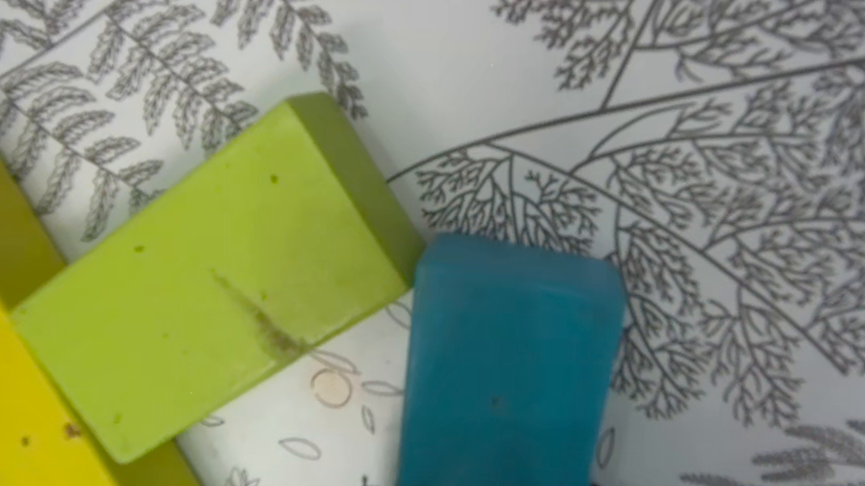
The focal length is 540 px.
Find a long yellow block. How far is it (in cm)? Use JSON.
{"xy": [0, 391], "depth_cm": 9.2}
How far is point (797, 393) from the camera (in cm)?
8.7
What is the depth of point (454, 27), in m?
0.081
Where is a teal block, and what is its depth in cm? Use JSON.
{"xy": [503, 391], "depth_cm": 7.7}
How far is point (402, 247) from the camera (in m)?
0.082
